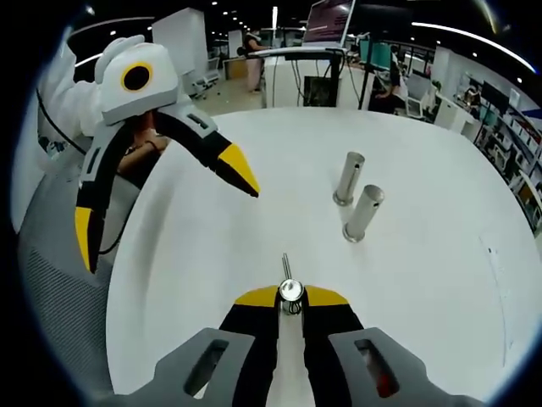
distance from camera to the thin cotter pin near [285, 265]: 16.3 cm.
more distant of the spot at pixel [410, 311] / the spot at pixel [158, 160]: The spot at pixel [158, 160].
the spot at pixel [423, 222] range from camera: 19.1 cm.
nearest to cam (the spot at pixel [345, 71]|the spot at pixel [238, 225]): The spot at pixel [238, 225].
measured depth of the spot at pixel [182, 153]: 30.4 cm.
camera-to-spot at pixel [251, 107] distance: 244.0 cm.
